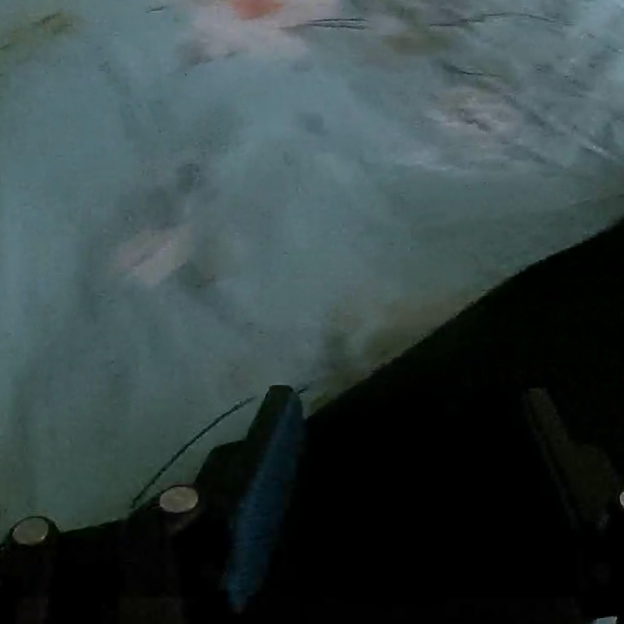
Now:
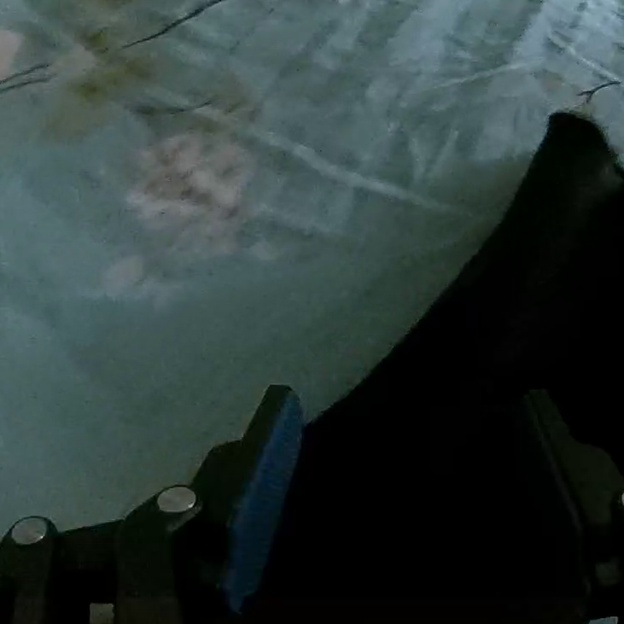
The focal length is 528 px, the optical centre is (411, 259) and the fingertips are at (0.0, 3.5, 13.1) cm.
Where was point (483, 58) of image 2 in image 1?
out of view
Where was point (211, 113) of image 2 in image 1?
[488, 81]
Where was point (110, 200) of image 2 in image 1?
[415, 112]
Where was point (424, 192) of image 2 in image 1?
[622, 158]
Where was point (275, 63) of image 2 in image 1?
[530, 63]
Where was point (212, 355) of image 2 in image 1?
[483, 215]
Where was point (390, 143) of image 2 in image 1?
[602, 126]
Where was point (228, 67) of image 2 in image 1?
[499, 57]
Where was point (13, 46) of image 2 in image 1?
out of view
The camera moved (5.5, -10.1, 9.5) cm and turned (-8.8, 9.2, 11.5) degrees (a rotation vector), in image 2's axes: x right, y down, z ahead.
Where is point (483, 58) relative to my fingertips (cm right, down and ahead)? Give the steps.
In image 1: out of view, so can't triangulate
Estimated depth ≈ 23.0 cm
Right of the camera ≈ 3.3 cm
Down from the camera ≈ -9.3 cm
Offset = (right, down, depth) - fingertips = (3.3, -9.3, 23.0) - (0.0, 3.5, 13.1) = (3.3, -12.8, 9.9) cm
Between the fingers? no
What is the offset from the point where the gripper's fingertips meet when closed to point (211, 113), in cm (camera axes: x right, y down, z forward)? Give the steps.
In image 1: (488, 81)
Lens distortion: too large to triangulate
Estimated depth ≈ 20.1 cm
Right of the camera ≈ -8.2 cm
Down from the camera ≈ -6.0 cm
Offset = (right, down, depth) - fingertips = (-8.2, -6.0, 20.1) - (0.0, 3.5, 13.1) = (-8.2, -9.5, 7.0) cm
Between the fingers? no
